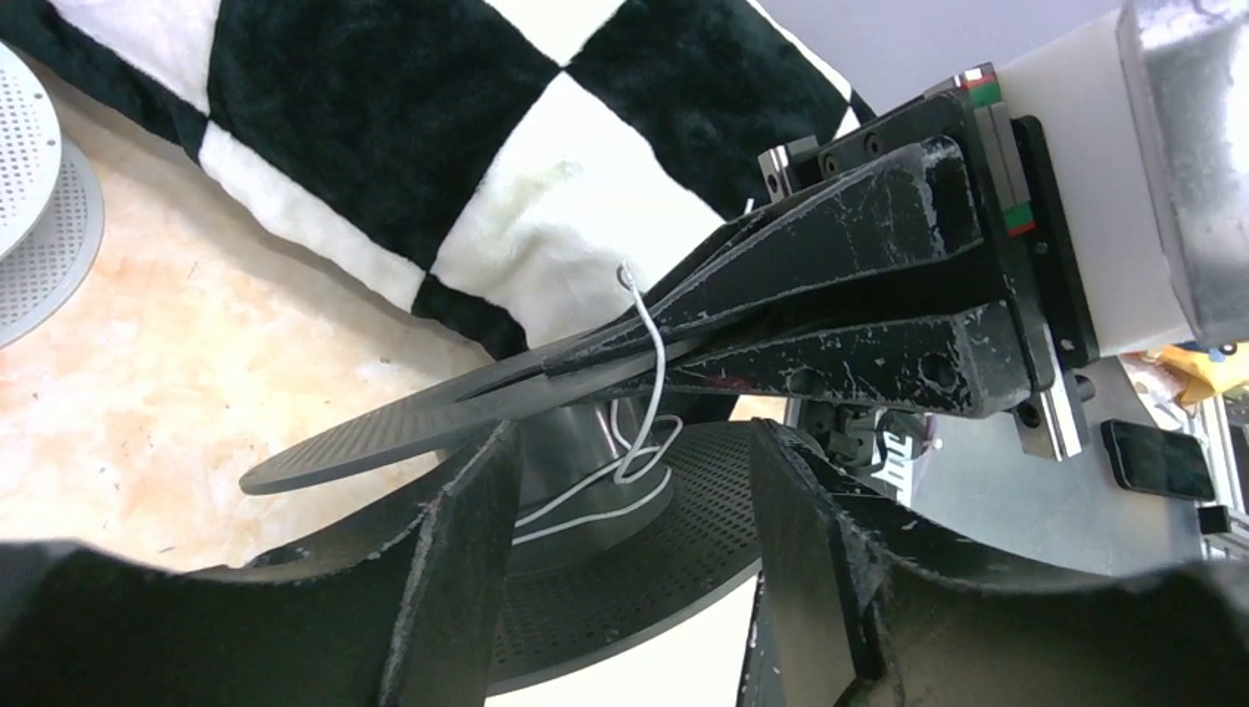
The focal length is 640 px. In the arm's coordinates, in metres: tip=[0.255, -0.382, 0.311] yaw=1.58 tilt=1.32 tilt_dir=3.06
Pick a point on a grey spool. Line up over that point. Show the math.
Grey spool: pixel (44, 265)
Where the gripper would land: (552, 507)
Gap right in the picture: about -0.268 m
Gap up in the picture: about 0.155 m
Picture right, in the arm's axes = (cos(yaw), sin(yaw)) = (cos(1.58), sin(1.58)) = (-0.009, 1.000)
Picture up, in the arm's axes = (-sin(yaw), cos(yaw)) = (-1.000, -0.009)
Move = gap right * picture right + gap up * picture up = -0.268 * (-0.009, 1.000) + 0.155 * (-1.000, -0.009) = (-0.153, -0.269) m
Target = tip + move = (0.255, -0.382) + (-0.153, -0.269) = (0.102, -0.651) m
Distance to move = sqrt((-0.153)^2 + (-0.269)^2) = 0.309 m
Lined up before the move (within 0.02 m)? 0.309 >= 0.02, so no
